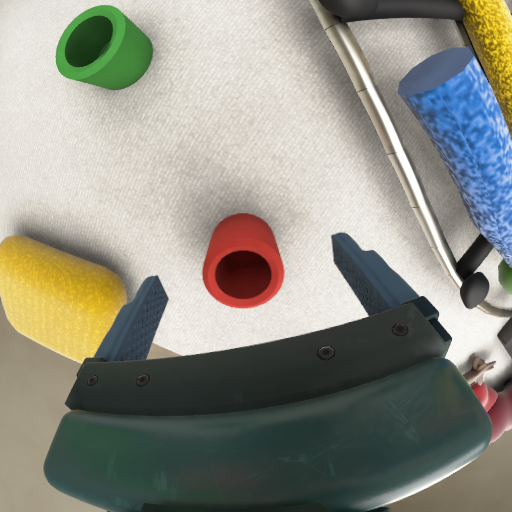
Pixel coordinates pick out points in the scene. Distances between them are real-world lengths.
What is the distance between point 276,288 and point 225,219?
0.217 feet

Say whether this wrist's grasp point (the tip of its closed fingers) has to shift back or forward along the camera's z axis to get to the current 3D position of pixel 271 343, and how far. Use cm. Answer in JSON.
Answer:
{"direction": "back", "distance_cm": 8.9}

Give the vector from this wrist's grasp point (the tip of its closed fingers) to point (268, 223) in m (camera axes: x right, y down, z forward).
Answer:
(0.017, -0.033, 0.040)

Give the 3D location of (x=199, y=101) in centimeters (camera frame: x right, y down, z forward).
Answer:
(-4.0, -10.9, 14.8)

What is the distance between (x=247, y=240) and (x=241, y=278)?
51 millimetres

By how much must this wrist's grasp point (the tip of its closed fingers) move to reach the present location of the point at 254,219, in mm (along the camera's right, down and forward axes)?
(6, -34, 26)

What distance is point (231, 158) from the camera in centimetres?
16.9

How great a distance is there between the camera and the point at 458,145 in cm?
9.3

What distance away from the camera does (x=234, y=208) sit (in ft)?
0.610

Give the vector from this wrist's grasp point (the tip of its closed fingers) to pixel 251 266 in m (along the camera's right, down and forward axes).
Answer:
(0.003, 0.000, 0.047)

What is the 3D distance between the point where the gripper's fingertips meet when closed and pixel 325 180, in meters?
0.093

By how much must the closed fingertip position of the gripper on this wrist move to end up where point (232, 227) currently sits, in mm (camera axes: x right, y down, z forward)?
(-9, -27, 9)

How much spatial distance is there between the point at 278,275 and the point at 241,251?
50mm

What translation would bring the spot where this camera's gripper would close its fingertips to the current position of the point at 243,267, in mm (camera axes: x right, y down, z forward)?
(-3, 1, 47)

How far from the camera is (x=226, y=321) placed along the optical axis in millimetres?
235

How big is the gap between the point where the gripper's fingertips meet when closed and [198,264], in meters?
0.068

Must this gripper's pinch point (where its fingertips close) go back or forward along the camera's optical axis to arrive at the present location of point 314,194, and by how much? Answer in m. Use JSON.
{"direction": "forward", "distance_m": 0.031}

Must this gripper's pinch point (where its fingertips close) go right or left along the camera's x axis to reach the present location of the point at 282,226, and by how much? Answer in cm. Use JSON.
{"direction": "right", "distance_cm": 2.8}

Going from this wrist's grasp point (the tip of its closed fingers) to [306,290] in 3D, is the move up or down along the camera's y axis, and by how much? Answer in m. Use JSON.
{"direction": "down", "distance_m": 0.024}

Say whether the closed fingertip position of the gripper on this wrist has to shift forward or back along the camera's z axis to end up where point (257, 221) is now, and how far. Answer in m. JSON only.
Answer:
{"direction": "forward", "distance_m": 0.025}
